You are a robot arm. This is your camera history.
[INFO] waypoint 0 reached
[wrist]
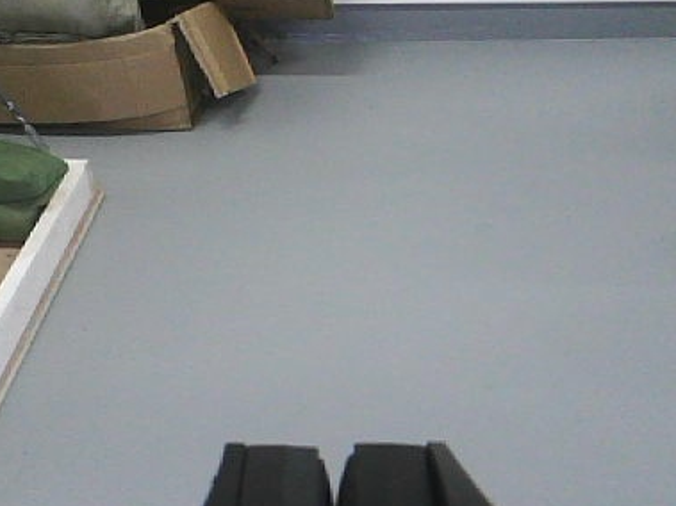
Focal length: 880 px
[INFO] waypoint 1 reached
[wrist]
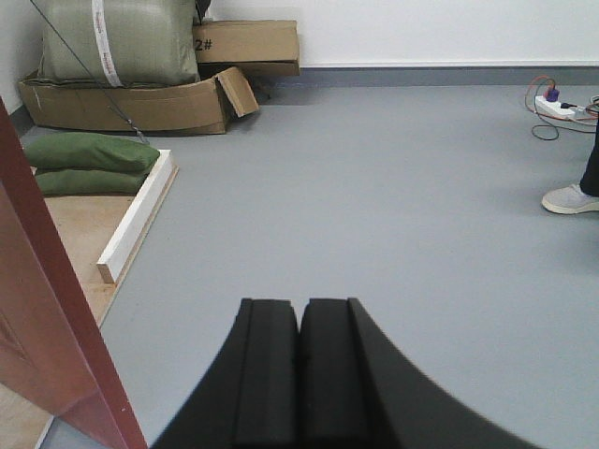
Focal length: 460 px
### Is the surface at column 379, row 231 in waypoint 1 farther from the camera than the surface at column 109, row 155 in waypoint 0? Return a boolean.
False

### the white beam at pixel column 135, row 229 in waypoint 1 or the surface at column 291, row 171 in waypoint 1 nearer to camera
The white beam at pixel column 135, row 229 in waypoint 1.

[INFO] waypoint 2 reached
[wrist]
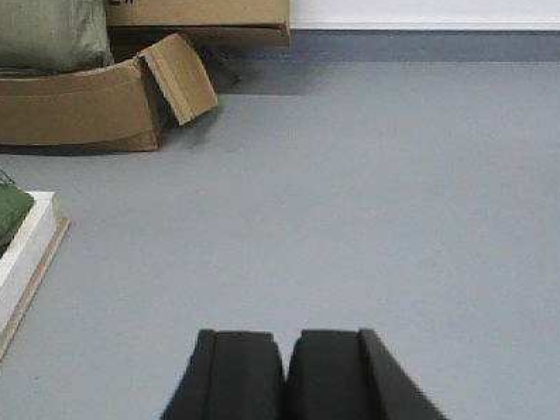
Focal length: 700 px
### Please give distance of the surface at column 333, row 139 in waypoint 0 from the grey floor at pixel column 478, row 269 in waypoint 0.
0.61 m.

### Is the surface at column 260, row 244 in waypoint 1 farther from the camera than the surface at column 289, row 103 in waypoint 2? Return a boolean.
False

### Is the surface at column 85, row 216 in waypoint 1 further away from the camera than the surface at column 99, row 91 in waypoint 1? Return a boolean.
False

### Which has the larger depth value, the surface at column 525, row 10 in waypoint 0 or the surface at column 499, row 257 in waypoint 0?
The surface at column 525, row 10 in waypoint 0.

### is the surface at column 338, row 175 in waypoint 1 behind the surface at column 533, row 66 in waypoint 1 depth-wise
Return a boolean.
False

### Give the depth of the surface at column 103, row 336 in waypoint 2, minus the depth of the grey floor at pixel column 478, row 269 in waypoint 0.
-0.31 m.

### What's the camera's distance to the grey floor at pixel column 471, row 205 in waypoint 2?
1.67 m.

